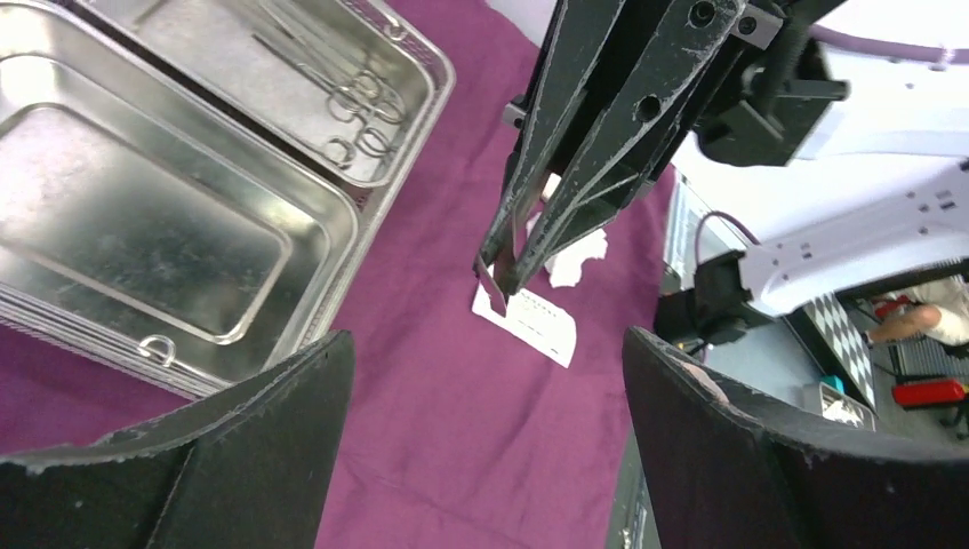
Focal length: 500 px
the steel tray seen at (176, 235) left-right relation to gripper - left
the steel tray seen at (176, 235) approach-axis distance ahead of gripper - 15 cm
